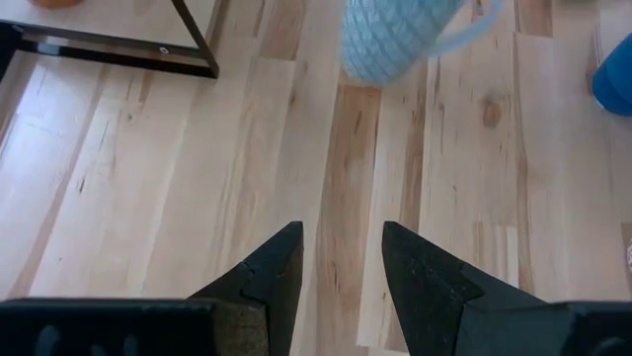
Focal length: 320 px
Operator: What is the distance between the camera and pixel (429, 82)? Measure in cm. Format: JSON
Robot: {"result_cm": 31.7}
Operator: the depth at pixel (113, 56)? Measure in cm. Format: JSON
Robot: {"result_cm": 31.2}
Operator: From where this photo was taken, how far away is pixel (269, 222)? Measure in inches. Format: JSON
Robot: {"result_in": 10.8}
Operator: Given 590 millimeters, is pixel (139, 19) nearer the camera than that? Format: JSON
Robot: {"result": true}
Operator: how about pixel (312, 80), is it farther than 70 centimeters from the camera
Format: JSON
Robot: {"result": false}
